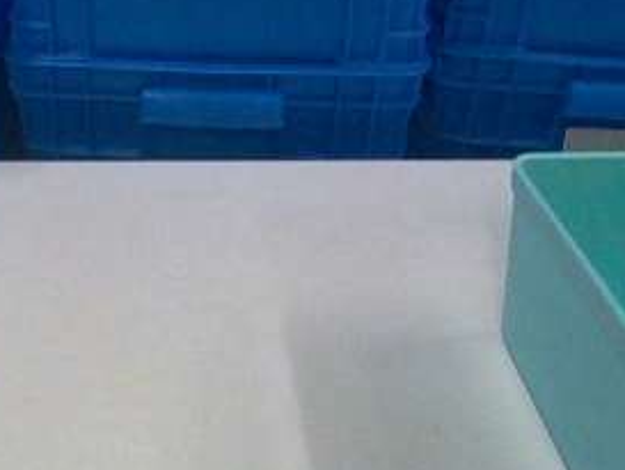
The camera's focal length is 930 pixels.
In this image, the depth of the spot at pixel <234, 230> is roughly 57.7 centimeters.
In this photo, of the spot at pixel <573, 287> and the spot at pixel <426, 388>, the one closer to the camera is the spot at pixel <573, 287>.
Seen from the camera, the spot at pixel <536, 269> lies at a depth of 43.5 centimeters.
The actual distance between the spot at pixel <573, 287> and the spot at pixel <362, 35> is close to 31.8 centimeters.
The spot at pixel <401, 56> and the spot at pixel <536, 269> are 28.0 centimeters apart.
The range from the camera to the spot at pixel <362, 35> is 66.0 centimeters.
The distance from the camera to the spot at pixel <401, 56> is 67.3 centimeters.
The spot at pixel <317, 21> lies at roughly 65.0 centimeters from the camera.
